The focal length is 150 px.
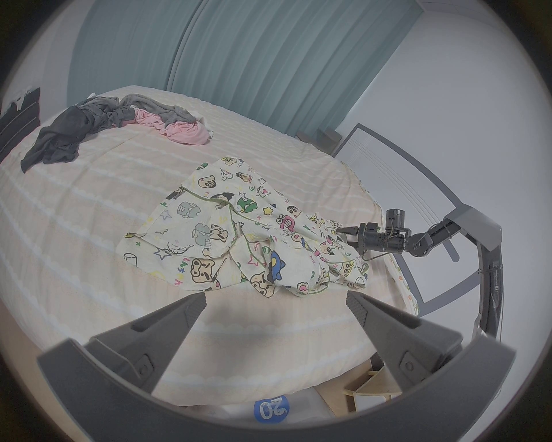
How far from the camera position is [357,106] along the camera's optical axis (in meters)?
1.181

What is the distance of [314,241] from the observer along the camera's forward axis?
0.368 metres

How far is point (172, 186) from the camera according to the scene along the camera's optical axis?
0.295 meters

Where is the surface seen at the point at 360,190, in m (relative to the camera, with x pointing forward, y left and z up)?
(0.718, -0.456, 0.160)

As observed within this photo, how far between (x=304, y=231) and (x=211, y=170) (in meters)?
0.294

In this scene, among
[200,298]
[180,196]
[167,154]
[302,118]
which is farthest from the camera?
[302,118]

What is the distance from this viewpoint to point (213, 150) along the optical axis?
0.476 meters

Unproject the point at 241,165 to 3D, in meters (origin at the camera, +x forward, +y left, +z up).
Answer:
(0.472, 0.113, 0.182)

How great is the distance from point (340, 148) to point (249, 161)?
115.7cm

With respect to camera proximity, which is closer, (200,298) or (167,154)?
(200,298)

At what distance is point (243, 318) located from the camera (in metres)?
0.203

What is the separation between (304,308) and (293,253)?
0.426 ft

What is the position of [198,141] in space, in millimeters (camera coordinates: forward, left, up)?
(443, 263, 273)

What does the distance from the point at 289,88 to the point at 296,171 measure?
107.5cm

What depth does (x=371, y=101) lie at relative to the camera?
101.8 cm

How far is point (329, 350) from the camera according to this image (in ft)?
0.724

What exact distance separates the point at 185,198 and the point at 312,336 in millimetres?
377

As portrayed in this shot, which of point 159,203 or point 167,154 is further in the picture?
point 167,154

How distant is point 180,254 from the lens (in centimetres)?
21.6

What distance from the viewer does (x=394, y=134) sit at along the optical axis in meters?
0.817

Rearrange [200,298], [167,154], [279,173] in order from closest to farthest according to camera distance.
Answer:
[200,298], [167,154], [279,173]

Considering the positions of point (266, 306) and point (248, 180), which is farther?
point (248, 180)

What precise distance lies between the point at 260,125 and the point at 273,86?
48.4 centimetres
